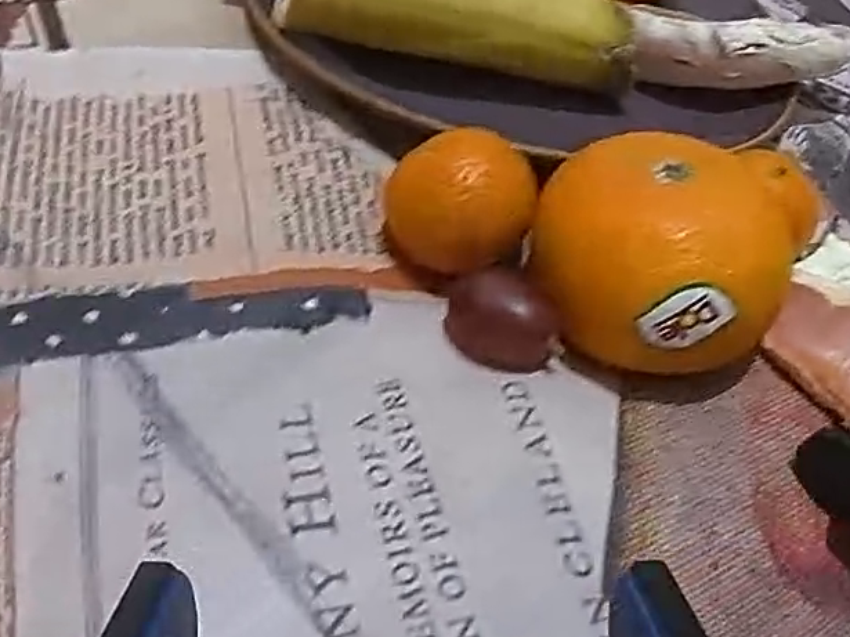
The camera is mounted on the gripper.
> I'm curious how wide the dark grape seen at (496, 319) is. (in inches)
1.0 inches
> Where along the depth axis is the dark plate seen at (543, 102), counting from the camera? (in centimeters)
25.6 centimeters
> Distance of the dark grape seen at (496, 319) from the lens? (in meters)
0.186 meters
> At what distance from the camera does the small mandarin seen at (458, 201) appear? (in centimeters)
19.3 centimeters
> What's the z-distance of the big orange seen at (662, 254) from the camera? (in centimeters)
16.9 centimeters
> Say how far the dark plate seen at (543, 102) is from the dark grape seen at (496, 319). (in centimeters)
10.3 centimeters
